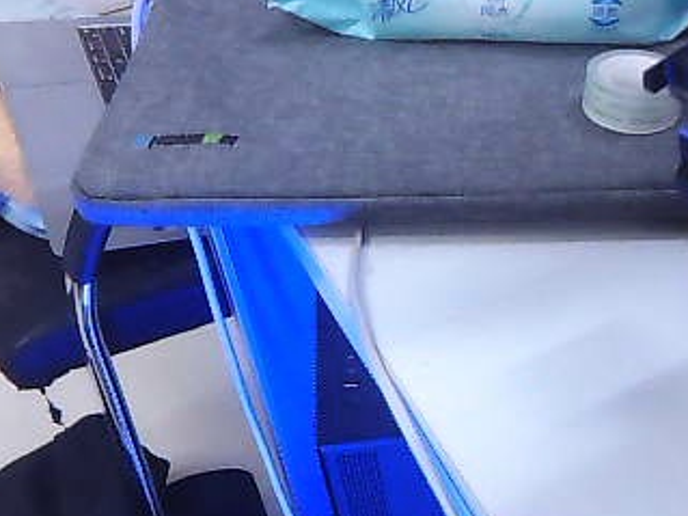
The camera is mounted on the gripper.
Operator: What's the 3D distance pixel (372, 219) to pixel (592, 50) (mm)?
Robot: roughly 162 millimetres
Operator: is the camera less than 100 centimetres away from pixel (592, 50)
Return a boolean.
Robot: true
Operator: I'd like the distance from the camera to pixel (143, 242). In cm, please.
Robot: roughly 92.9 centimetres
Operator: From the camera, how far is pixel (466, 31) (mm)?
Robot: roughly 531 millimetres
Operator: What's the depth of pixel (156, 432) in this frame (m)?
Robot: roughly 1.450 metres
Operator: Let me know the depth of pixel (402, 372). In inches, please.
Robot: roughly 15.4 inches
